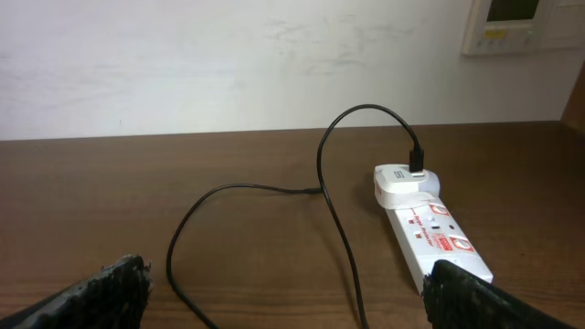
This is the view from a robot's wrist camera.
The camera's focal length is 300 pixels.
The range from the camera to the spot at pixel <48, 151> is 58.7 centimetres.
Measured point to point, the spot at pixel <552, 132> and the spot at pixel <214, 249> are 65.1 centimetres apart.
The distance from the camera to the spot at pixel <214, 249> is 33.8 centimetres.
The spot at pixel <510, 65> and the spot at pixel <241, 243> sit about 59.5 centimetres from each other.
Looking through the camera, the spot at pixel <510, 65> is about 56.1 centimetres away.
